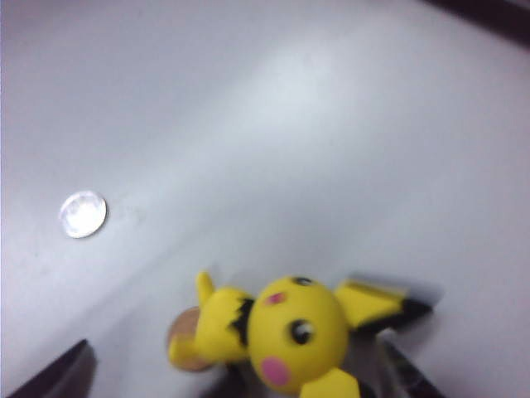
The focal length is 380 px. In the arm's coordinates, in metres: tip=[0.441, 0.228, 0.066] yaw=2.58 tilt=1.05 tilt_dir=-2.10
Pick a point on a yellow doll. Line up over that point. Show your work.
Yellow doll: at (286, 332)
Where the gripper would land: (239, 349)
Gap right in the image ≈ 0.013 m
Gap up in the image ≈ 0.004 m
Image right, in the arm's axes = (cos(yaw), sin(yaw)) = (cos(2.58), sin(2.58)) = (-0.846, 0.533)
Image up, in the arm's axes = (-sin(yaw), cos(yaw)) = (-0.533, -0.846)
Move = gap right · image right + gap up · image up = 0.013 · (-0.846, 0.533) + 0.004 · (-0.533, -0.846) = (-0.013, 0.004) m
New position = tip + move = (0.441, 0.228) + (-0.013, 0.004) = (0.428, 0.232) m
Distance to move = √((-0.013)² + 0.004²) = 0.014 m
Lined up already (within 0.02 m)? 0.014 < 0.02, so yes
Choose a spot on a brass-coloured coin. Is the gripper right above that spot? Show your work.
Brass-coloured coin: at (185, 323)
Where the gripper would land: (239, 349)
Gap right in the image ≈ -0.022 m
Gap up in the image ≈ 0.011 m
Image right, in the arm's axes = (cos(yaw), sin(yaw)) = (cos(2.58), sin(2.58)) = (-0.846, 0.533)
Image up, in the arm's axes = (-sin(yaw), cos(yaw)) = (-0.533, -0.846)
Move = gap right · image right + gap up · image up = -0.022 · (-0.846, 0.533) + 0.011 · (-0.533, -0.846) = (0.013, -0.021) m
New position = tip + move = (0.441, 0.228) + (0.013, -0.021) = (0.454, 0.207) m
Distance to move = √(0.013² + (-0.021)²) = 0.025 m
Lined up (within 0.02 m)? 0.025 ≥ 0.02, so no
